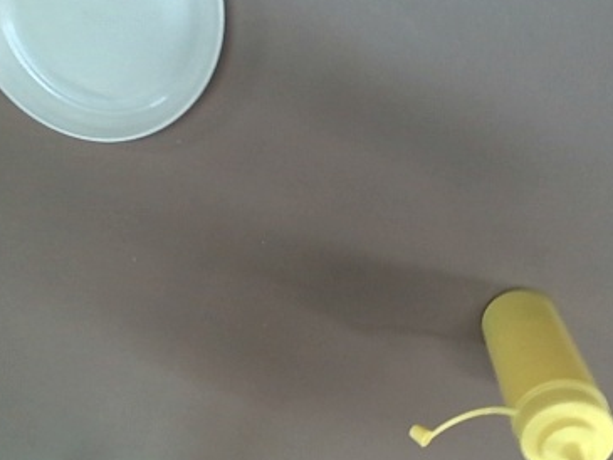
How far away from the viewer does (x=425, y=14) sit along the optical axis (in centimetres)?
48.8

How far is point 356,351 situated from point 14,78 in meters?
0.37

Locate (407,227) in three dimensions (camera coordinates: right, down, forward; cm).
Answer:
(8.5, -0.2, 55.0)

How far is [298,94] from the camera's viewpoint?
0.52m

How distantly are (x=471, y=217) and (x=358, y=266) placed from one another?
0.340 ft

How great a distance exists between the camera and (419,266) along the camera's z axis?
0.56 m

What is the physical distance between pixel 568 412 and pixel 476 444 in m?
0.23

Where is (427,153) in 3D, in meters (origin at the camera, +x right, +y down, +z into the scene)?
(0.097, -0.061, 0.525)

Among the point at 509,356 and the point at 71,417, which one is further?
the point at 71,417

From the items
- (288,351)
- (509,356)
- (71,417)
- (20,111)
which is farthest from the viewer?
(71,417)

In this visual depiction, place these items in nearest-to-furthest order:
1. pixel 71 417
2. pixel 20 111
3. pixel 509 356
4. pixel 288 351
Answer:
pixel 509 356
pixel 20 111
pixel 288 351
pixel 71 417

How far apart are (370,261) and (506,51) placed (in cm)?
20.0

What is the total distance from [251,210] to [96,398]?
0.864ft

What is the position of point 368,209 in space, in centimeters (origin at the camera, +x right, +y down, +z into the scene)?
(5.2, -1.7, 54.7)

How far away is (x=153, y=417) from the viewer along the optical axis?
64.7 centimetres

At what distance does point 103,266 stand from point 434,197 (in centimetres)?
30.1

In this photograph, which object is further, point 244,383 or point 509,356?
point 244,383

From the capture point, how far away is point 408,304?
0.58 meters

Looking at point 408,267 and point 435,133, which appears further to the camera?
point 408,267

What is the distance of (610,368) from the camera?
0.58 metres

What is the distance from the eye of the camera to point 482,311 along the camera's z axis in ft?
1.88

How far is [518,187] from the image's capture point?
0.53 metres

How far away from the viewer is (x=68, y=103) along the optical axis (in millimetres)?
526
